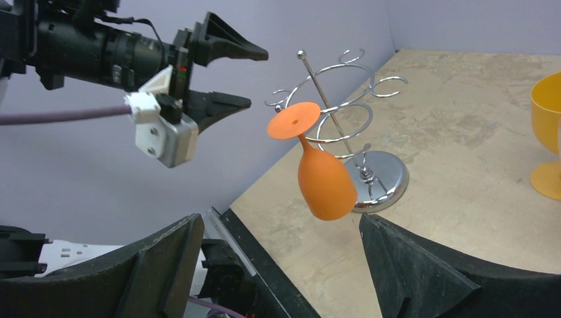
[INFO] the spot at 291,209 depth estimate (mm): 637
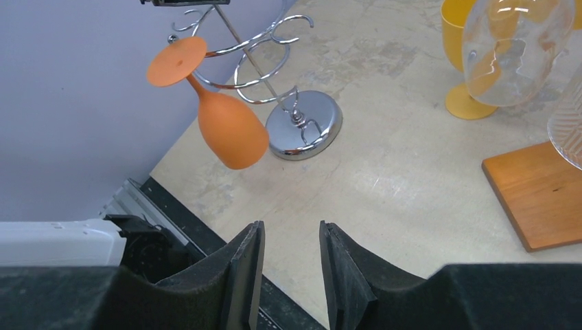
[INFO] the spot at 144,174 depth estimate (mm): 694
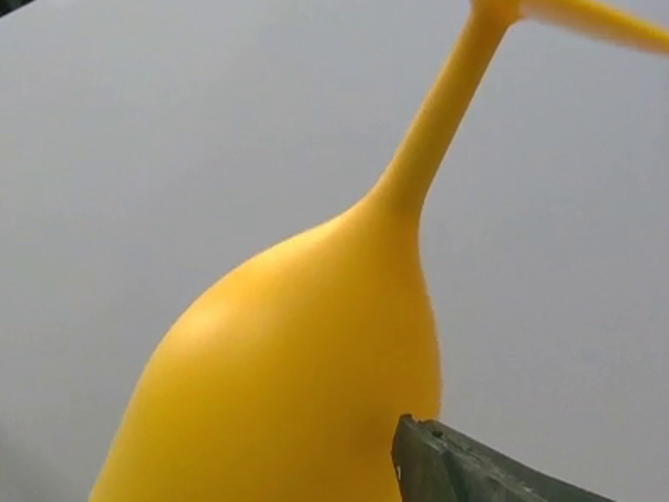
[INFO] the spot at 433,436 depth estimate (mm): 128
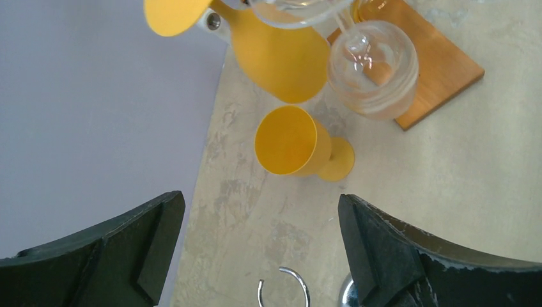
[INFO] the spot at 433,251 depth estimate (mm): 73
